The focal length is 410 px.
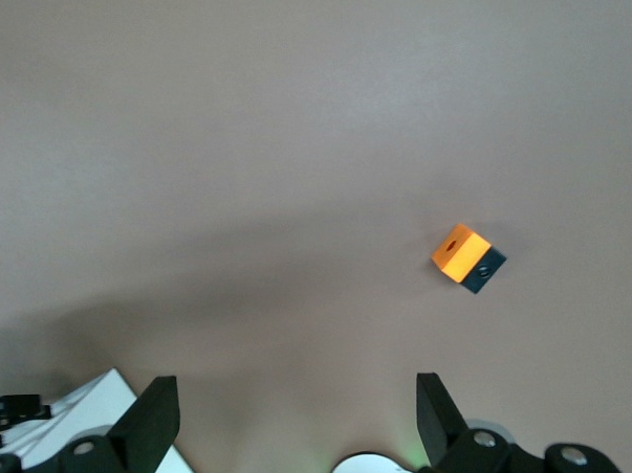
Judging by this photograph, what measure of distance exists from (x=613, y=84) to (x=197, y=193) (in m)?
0.652

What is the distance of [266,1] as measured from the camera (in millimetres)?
584

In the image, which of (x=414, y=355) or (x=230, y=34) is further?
(x=414, y=355)

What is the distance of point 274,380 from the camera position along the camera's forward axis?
722mm

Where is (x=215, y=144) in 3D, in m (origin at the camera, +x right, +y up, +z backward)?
(-0.157, 0.143, -0.635)

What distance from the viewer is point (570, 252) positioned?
64.2 cm

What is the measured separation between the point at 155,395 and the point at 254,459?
2.389 ft

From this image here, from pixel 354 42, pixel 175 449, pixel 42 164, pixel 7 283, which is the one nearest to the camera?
pixel 354 42

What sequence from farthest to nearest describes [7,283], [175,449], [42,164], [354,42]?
[175,449], [7,283], [42,164], [354,42]

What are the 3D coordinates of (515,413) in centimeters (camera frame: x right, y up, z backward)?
(35.6, -31.7, -71.3)

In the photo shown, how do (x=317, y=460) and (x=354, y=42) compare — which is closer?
(x=354, y=42)

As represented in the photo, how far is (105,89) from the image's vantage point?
2.051 ft

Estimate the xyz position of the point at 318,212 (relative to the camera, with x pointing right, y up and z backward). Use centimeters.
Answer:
(0.4, 3.8, -65.0)

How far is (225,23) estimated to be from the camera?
1.948 ft

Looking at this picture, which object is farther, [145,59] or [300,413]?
[300,413]

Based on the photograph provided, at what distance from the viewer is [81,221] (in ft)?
2.212

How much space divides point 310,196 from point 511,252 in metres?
0.338

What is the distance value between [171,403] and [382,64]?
568 mm

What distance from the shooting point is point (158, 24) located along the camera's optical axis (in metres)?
0.599

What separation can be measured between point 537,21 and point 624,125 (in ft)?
0.673

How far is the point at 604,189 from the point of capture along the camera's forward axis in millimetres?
617

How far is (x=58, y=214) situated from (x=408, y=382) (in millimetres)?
659

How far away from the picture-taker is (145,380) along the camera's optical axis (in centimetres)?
73.5
